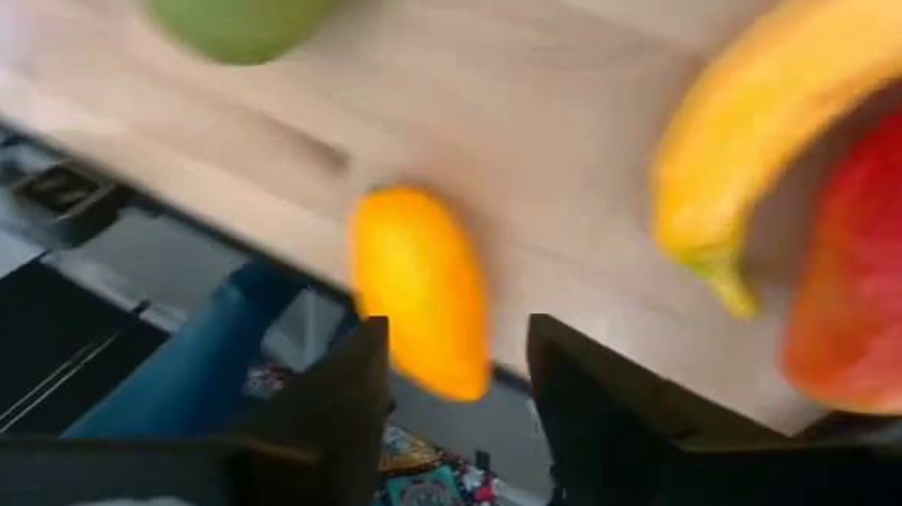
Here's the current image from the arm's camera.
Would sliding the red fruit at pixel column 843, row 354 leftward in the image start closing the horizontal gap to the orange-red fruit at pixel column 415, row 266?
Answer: yes
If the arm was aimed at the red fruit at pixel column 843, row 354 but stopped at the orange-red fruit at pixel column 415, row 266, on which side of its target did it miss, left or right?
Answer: left
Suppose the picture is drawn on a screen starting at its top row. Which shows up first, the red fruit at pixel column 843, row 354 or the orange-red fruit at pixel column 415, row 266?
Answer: the orange-red fruit
